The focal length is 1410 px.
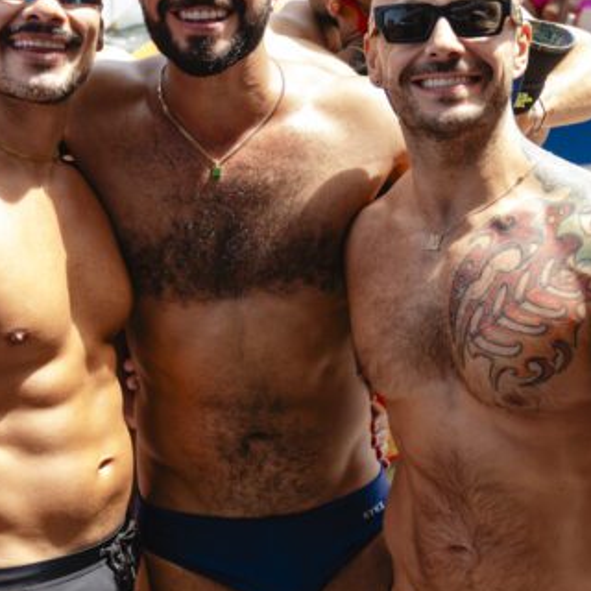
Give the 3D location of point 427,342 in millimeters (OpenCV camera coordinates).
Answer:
(226, 81, 2425)

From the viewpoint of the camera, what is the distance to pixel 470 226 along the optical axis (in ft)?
7.92

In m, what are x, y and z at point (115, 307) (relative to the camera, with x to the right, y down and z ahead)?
(-0.33, 0.02, 2.58)

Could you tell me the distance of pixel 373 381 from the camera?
2530mm

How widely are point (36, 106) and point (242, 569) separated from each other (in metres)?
0.97

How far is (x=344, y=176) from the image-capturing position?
2.67 metres

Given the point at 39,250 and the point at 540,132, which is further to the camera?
the point at 540,132

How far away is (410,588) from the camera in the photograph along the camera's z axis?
2.54 meters

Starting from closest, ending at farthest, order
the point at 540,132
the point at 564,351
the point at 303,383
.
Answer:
the point at 564,351
the point at 303,383
the point at 540,132

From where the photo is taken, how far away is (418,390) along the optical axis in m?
2.45

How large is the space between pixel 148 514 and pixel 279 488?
282mm

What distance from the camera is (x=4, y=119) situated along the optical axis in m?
2.48

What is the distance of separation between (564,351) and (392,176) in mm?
600

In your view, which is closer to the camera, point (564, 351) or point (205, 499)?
point (564, 351)

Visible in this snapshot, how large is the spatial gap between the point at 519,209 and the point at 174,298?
67 cm

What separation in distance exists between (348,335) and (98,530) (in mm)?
605

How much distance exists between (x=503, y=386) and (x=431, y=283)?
23cm

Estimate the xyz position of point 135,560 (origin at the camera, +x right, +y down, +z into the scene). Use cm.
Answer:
(-30, 50, 265)

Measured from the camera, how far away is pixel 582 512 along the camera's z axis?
238 cm

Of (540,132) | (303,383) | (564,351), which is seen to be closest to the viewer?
(564,351)

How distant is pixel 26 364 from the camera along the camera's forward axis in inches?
95.3

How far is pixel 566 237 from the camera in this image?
233 centimetres
